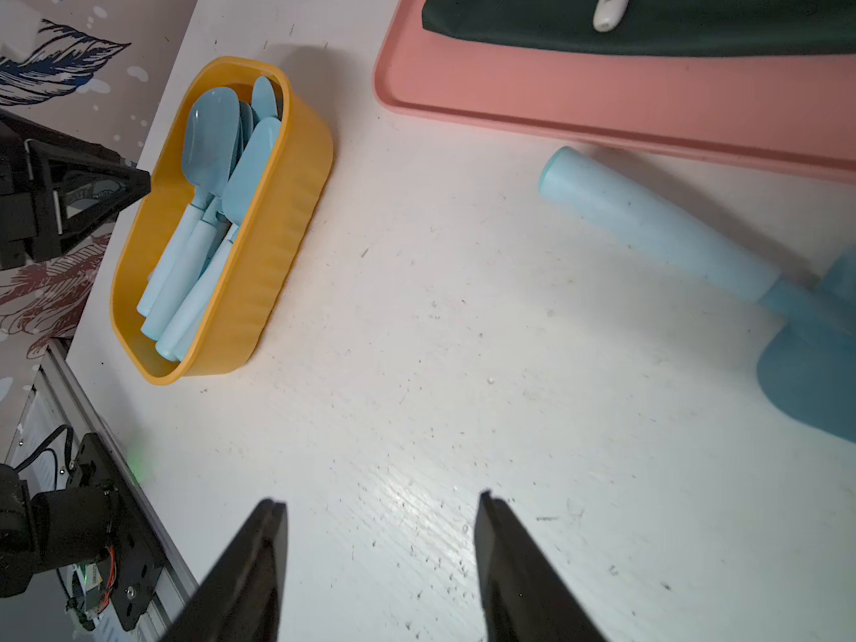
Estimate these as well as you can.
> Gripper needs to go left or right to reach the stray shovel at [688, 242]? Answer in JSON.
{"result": "right"}
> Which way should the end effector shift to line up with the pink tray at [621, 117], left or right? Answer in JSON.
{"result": "right"}
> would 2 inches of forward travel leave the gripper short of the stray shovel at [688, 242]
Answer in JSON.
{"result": true}
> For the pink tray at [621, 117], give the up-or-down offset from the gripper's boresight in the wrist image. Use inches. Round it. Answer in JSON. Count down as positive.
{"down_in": -2}
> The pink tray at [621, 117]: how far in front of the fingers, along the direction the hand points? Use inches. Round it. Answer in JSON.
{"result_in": 7}
